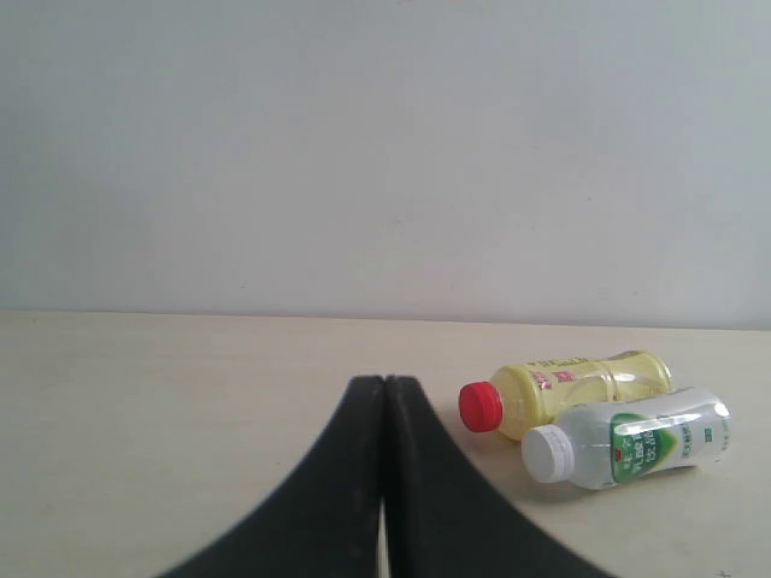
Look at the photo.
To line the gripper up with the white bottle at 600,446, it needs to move 15.7 centimeters to the right.
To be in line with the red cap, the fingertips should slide 7.8 centimeters to the right.
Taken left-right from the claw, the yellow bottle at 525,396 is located 11.5 centimeters to the right.
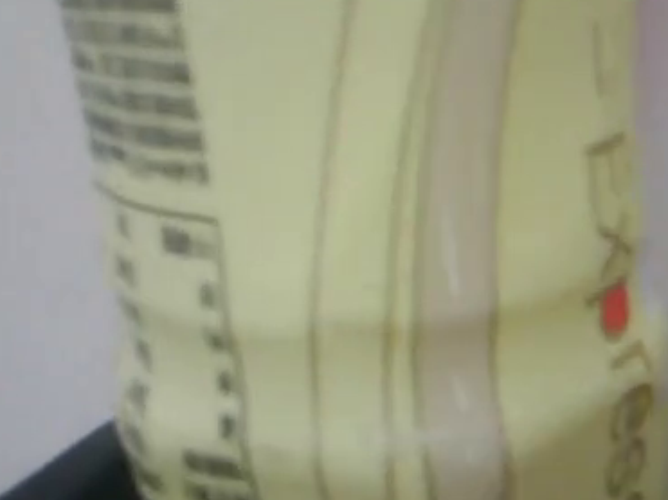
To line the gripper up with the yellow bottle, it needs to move 0.9 centimeters to the left.
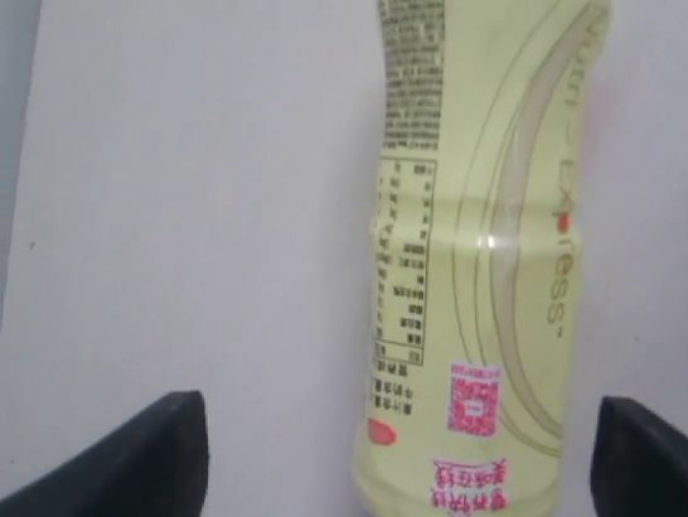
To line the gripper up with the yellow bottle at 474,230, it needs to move 1.7 centimeters to the right.
